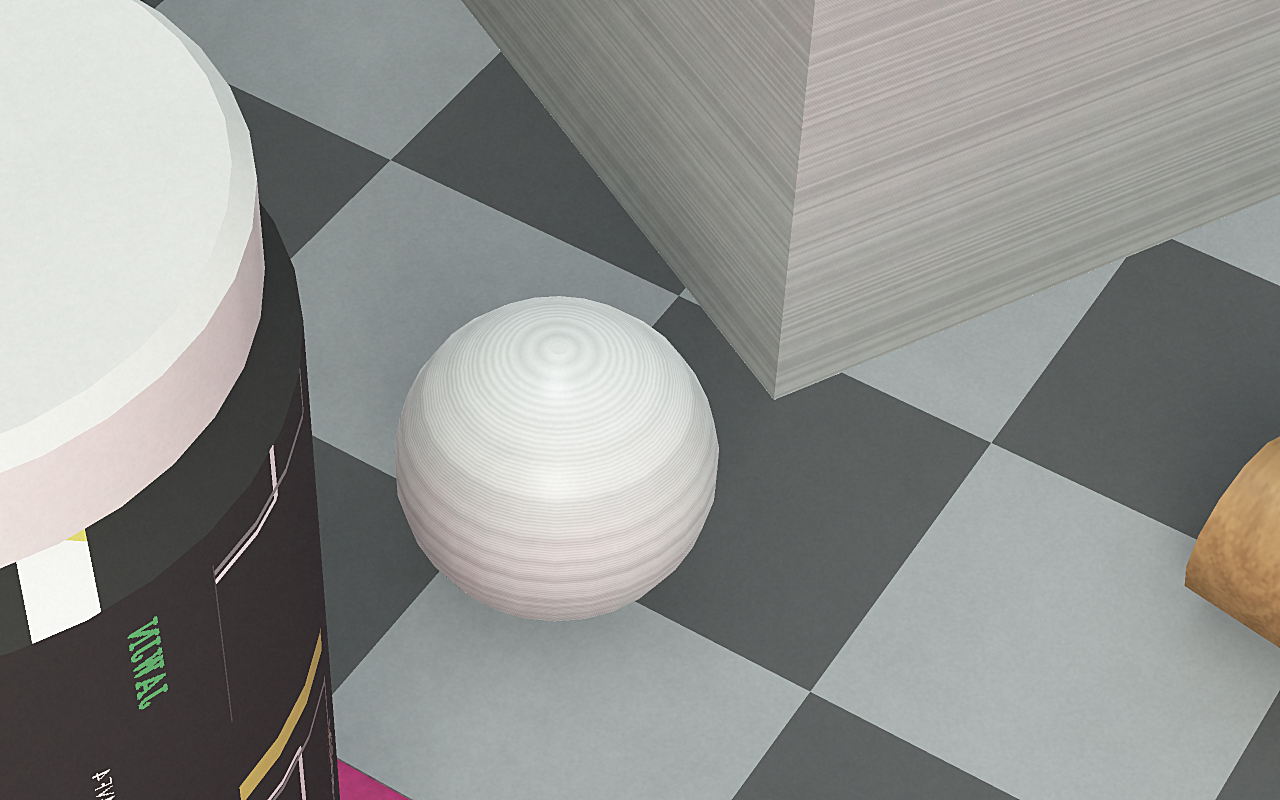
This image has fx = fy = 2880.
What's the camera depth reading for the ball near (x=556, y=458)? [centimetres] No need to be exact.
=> 36cm
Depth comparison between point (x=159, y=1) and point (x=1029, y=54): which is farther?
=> Point (x=159, y=1)
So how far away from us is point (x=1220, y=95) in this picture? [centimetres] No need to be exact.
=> 42cm
